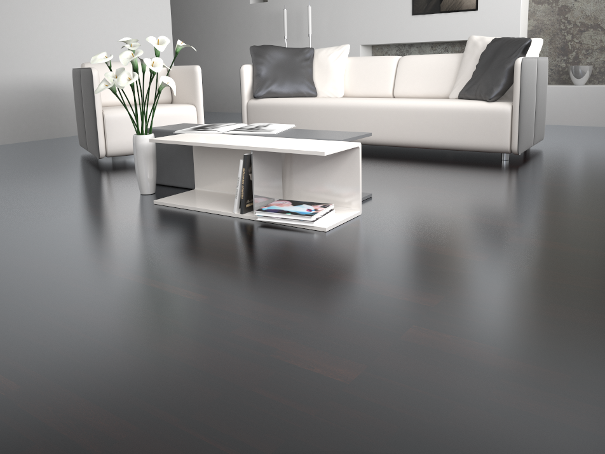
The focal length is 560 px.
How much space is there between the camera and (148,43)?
6099mm

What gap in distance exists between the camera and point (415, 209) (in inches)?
97.5

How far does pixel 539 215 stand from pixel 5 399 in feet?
6.56

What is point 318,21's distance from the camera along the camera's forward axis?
6.76 metres

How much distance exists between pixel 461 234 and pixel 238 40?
6.24 m

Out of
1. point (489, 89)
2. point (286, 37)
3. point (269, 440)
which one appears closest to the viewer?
point (269, 440)

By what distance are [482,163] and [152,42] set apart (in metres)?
2.14

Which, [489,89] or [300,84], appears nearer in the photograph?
[489,89]

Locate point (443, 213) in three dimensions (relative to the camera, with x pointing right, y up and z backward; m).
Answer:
(0.61, 0.06, -2.40)

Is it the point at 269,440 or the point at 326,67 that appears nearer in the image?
the point at 269,440

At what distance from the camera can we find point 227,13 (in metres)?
7.57

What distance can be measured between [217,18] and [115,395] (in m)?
7.36

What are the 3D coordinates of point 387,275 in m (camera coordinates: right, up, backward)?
(0.26, -0.15, -1.73)

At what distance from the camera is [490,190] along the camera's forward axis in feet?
9.17

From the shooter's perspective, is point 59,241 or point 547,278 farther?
point 59,241

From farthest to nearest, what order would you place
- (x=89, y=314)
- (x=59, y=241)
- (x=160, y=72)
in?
(x=160, y=72) → (x=59, y=241) → (x=89, y=314)

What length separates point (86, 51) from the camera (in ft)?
18.1

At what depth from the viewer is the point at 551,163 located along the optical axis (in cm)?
346

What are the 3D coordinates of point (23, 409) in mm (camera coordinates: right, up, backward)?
(-535, -347, -1125)

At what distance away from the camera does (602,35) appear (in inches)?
207

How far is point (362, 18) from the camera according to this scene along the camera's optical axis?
6.40 m

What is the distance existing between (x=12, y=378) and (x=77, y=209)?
1.52 metres

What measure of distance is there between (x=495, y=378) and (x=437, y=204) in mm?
1456
